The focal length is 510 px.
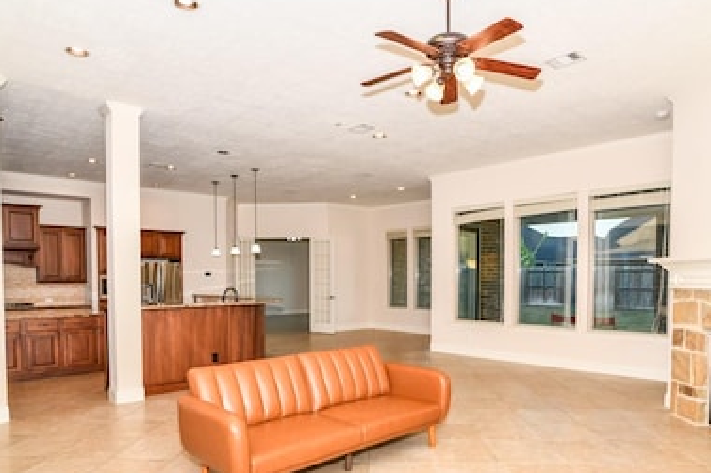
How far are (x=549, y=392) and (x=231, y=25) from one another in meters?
5.03

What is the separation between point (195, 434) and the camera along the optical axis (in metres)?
3.08

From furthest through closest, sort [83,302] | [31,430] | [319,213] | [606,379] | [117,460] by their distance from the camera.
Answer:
[319,213] → [83,302] → [606,379] → [31,430] → [117,460]

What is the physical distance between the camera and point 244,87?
17.0 feet

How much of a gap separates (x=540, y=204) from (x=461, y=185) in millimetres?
1540

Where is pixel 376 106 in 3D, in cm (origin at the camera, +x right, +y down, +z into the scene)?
(23, -137, 574)

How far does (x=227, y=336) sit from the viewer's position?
6.65m

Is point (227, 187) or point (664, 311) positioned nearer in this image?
point (664, 311)

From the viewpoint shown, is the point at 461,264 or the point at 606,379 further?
the point at 461,264

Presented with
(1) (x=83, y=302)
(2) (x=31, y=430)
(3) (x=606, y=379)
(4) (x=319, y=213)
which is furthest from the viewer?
(4) (x=319, y=213)

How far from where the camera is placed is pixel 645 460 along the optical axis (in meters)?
3.62

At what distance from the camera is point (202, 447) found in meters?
3.02

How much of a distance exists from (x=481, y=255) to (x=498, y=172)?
1445 mm

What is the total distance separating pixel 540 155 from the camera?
25.8ft

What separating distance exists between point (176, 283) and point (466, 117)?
6435 millimetres

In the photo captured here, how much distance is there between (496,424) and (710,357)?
2.05 m

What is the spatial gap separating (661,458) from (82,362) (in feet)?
23.7

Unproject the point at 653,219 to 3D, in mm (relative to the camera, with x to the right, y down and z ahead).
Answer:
(3923, -189, 6720)

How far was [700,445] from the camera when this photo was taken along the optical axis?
394 cm

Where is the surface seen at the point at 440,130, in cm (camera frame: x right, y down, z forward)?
(109, -130, 669)

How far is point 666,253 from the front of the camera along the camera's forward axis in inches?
256

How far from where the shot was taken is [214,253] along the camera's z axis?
9.21m
